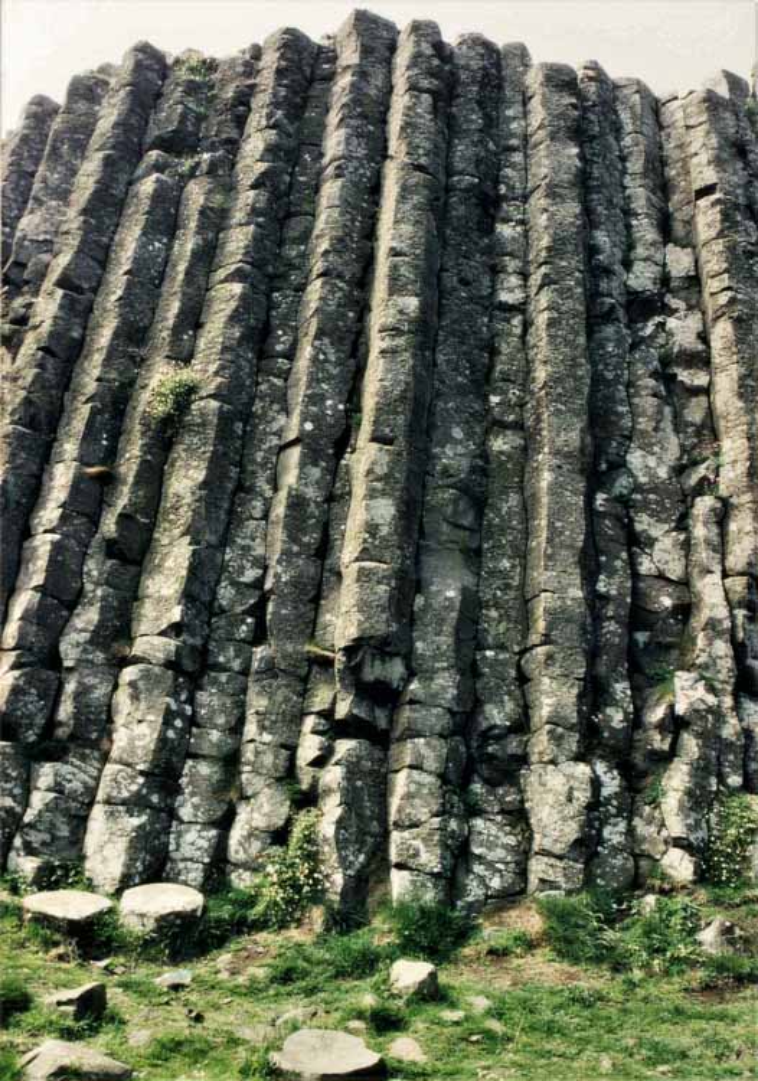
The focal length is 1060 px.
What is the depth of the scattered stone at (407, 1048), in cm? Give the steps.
Opposite edges: (387, 1053), (427, 1057)
True size: about 37.6 cm
Size in the image = sqrt((427 - 387)^2 + (1057 - 1053)^2) = 40 px
Distance = focal length * true size / size in the image = 1060 * 37.6 / 40 = 996.4 cm
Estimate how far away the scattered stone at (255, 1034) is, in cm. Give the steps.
Opposite edges: (237, 1035), (275, 1035)
True size: about 37.0 cm
Size in the image = 275 - 237 = 38 px
Distance = focal length * true size / size in the image = 1060 * 37.0 / 38 = 1032.1 cm
